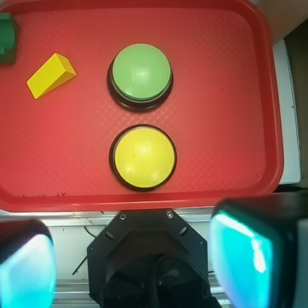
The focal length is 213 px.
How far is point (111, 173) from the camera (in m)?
0.29
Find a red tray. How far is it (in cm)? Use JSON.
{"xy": [130, 192], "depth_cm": 28.6}
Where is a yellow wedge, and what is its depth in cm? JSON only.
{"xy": [52, 76], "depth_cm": 27.8}
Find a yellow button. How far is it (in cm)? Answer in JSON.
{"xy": [144, 158], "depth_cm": 25.1}
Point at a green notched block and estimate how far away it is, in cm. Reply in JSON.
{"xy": [3, 40], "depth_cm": 28.3}
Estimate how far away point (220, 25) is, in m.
0.30
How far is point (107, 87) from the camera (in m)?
0.29
